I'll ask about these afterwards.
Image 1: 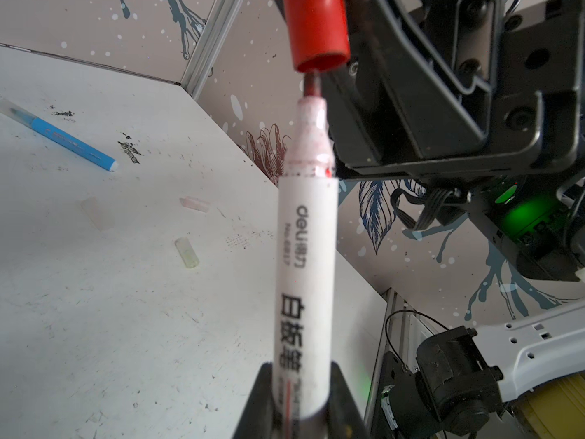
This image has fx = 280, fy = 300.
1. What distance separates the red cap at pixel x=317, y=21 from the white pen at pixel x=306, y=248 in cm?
5.0 cm
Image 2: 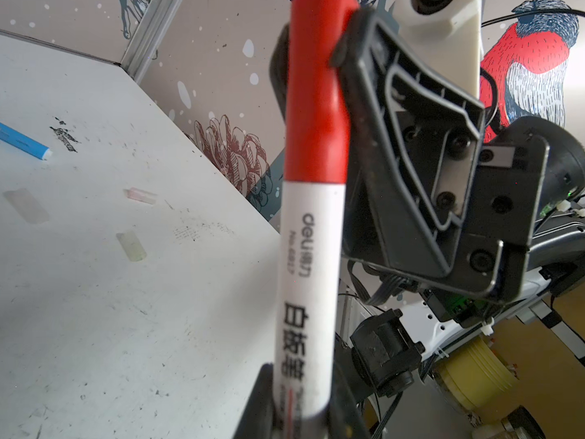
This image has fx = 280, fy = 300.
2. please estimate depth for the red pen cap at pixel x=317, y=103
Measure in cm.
6.0 cm
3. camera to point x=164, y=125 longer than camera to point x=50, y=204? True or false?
true
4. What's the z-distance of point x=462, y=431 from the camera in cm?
63.4 cm
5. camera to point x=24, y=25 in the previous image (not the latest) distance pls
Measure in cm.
44.9 cm
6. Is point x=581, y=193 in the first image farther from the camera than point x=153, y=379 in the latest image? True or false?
false
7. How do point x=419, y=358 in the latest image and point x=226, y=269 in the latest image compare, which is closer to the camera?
point x=419, y=358 in the latest image
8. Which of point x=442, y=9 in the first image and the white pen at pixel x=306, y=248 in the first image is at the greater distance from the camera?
point x=442, y=9 in the first image
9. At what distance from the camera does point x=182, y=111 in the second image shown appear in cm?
72.6 cm
